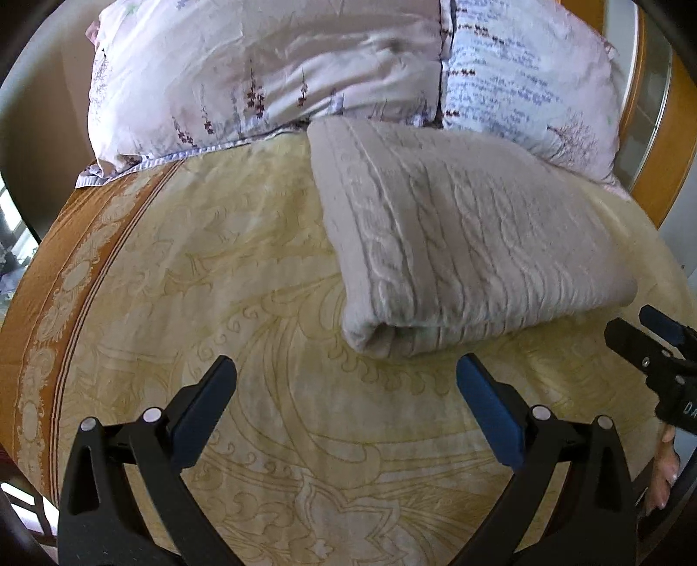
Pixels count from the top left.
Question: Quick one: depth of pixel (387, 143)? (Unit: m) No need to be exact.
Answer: 0.15

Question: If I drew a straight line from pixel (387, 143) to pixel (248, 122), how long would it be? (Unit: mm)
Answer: 208

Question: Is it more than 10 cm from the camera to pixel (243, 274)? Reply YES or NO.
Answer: YES

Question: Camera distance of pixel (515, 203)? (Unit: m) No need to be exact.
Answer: 0.14

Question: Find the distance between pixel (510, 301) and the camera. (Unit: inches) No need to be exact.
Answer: 4

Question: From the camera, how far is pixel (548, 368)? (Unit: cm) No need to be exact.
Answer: 12

